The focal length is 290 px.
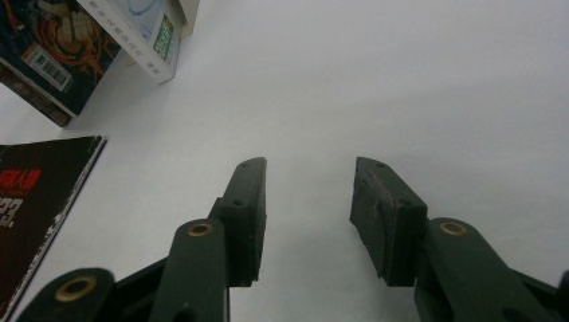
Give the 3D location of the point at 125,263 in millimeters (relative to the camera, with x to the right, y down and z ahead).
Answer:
(-87, 56, 160)

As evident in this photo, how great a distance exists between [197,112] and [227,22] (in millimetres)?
96

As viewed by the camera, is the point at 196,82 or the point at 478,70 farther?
the point at 196,82

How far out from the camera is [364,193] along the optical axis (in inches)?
3.46

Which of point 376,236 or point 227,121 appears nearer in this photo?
point 376,236

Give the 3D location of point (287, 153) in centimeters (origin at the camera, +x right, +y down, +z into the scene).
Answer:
(0.2, -0.4, 14.9)

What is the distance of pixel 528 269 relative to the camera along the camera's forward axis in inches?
3.49

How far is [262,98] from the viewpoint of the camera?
0.179 metres

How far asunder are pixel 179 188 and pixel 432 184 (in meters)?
0.132

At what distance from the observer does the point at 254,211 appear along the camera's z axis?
0.240ft

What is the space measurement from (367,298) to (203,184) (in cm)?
10.3

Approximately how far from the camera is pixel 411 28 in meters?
0.156

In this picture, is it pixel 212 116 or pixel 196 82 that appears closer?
pixel 212 116

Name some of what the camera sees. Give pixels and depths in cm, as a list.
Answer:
- black magazine (34, 201): 22.9 cm

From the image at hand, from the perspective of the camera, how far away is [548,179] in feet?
0.320

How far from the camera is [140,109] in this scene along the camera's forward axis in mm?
235

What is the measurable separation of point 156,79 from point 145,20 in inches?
1.70

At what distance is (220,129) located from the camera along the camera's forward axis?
0.181 metres
